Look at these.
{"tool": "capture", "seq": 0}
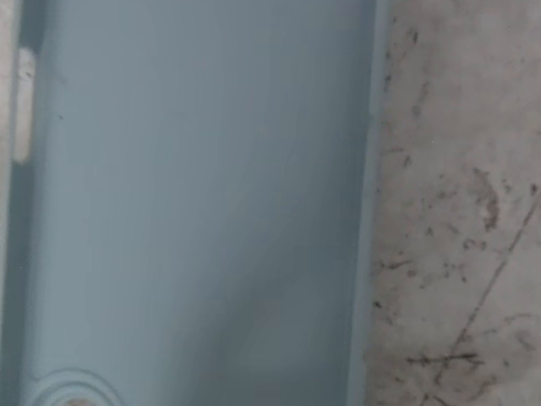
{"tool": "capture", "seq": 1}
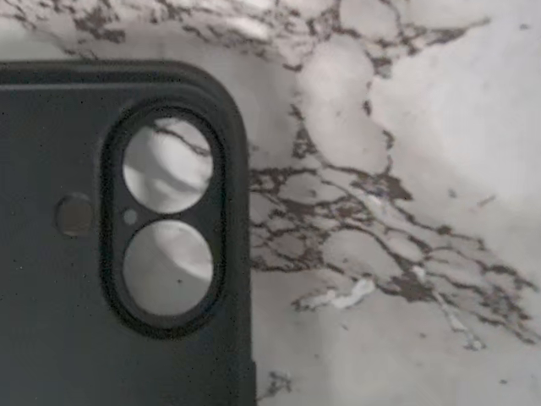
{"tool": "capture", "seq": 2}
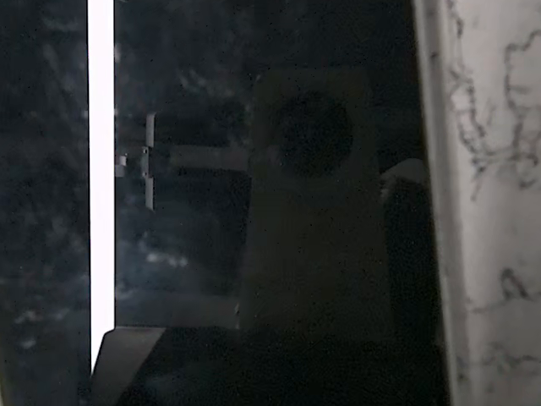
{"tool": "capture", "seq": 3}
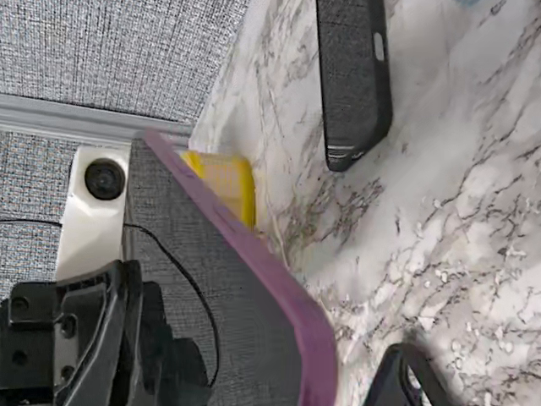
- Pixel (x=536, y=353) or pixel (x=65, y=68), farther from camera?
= pixel (x=65, y=68)
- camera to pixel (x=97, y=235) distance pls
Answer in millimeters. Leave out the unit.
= 294
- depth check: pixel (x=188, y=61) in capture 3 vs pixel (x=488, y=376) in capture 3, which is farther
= pixel (x=188, y=61) in capture 3
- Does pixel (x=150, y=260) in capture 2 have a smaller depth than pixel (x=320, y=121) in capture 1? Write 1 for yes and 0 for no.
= 1
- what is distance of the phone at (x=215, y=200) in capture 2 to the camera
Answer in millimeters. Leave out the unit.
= 91
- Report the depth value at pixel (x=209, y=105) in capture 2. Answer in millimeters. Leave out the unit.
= 90
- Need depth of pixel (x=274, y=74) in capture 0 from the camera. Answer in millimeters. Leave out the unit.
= 118
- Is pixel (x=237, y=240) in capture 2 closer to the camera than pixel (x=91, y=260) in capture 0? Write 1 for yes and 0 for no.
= 1
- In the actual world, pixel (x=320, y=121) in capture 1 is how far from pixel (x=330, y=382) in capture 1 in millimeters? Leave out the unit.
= 48
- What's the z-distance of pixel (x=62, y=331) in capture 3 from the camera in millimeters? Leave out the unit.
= 257
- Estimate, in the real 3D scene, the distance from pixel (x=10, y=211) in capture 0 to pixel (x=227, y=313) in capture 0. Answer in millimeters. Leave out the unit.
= 53
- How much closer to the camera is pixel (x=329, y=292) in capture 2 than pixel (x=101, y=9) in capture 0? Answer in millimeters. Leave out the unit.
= 34
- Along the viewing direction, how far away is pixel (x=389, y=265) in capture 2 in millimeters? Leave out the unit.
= 90
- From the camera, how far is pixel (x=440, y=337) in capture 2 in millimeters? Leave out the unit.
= 91
